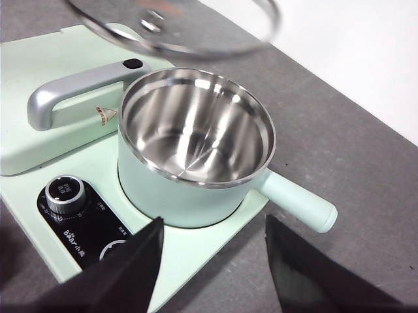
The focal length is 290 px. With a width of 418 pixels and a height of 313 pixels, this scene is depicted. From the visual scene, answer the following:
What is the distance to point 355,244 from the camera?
42.3cm

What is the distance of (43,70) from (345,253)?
453 mm

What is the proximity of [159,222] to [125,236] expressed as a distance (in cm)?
18.7

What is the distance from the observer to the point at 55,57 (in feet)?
1.213

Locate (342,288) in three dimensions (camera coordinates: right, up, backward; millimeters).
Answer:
(31, -32, -71)

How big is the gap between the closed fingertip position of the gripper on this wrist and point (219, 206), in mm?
162

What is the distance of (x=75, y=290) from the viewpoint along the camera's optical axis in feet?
0.237

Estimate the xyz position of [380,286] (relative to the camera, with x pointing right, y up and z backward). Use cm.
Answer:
(22.0, -17.3, -39.1)

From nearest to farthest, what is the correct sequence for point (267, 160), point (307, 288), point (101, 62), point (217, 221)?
1. point (307, 288)
2. point (267, 160)
3. point (217, 221)
4. point (101, 62)

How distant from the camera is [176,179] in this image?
0.242m

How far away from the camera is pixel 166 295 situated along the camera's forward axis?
0.263 metres

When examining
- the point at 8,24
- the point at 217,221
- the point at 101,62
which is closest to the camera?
the point at 217,221

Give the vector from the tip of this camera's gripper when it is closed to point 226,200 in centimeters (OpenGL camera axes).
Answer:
(1.1, -1.3, -15.5)

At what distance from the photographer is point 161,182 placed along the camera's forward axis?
0.829ft

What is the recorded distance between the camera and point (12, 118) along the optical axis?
0.293 metres

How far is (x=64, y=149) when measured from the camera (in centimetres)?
31.4

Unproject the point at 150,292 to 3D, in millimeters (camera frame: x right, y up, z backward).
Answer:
(-22, -48, -104)

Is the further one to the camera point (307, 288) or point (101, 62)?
point (101, 62)

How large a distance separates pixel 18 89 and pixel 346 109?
593 mm

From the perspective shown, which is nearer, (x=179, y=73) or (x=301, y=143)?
(x=179, y=73)

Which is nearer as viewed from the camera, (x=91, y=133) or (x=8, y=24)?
(x=91, y=133)

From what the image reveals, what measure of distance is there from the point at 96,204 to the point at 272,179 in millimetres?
177

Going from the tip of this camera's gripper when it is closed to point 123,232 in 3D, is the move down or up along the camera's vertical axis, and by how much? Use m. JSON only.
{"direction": "down", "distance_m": 0.045}

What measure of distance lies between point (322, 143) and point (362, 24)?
0.878 ft

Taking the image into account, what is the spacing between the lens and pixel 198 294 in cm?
32.4

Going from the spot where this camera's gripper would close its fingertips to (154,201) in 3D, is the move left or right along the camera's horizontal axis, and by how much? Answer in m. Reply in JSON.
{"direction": "left", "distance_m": 0.057}

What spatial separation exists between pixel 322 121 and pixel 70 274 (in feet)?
1.668
